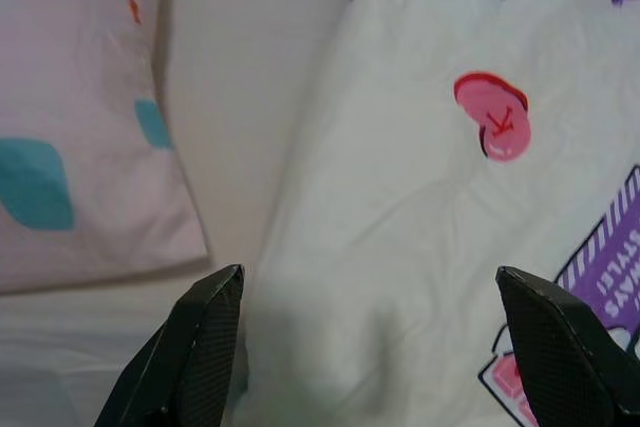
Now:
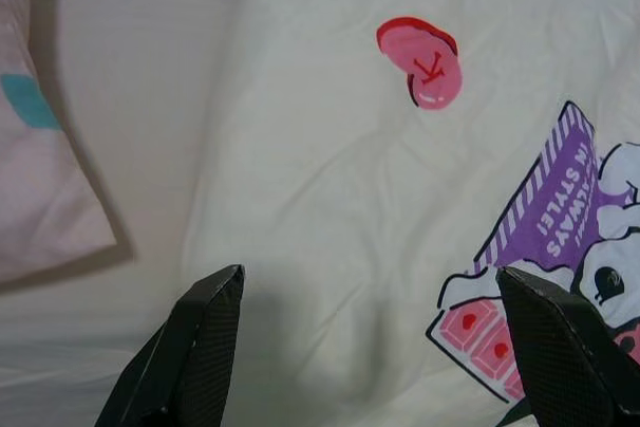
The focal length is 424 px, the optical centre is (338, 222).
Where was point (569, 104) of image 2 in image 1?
[637, 168]
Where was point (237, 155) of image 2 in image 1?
[317, 187]
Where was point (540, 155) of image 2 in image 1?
[604, 215]
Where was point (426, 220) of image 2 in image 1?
[487, 266]
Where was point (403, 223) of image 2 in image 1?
[466, 267]
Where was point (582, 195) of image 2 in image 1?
out of view
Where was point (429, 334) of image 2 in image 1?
[481, 377]
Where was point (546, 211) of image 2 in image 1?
[607, 271]
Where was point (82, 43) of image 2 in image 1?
[187, 72]
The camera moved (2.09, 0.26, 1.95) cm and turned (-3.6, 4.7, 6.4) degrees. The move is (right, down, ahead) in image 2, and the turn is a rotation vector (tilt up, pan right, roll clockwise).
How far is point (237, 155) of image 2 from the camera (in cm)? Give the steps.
Same point in image 1: (317, 187)
Lens distortion: small
Corrected for the turn = (317, 187) rotated by (3.6, -4.7, -6.4) degrees = (276, 164)
Parallax in x = 276 - 237 = 39 px
Pixels from centre = 276 - 338 = -62 px
Depth = (focal length * move right - pixels from centre * move ahead) / parallax = (424 * 2.09 - (-62) * 1.95) / 39 = (886.16 - (-120.9)) / 39 = 1007.06 / 39 = 25.8 cm
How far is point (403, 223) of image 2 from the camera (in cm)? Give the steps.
Same point in image 1: (466, 267)
Lens distortion: small
Corrected for the turn = (466, 267) rotated by (3.6, -4.7, -6.4) degrees = (431, 227)
Parallax in x = 431 - 403 = 28 px
Pixels from centre = 431 - 338 = 93 px
Depth = (focal length * move right - pixels from centre * move ahead) / parallax = (424 * 2.09 - 93 * 1.95) / 28 = (886.16 - 181.35) / 28 = 704.81 / 28 = 25.2 cm
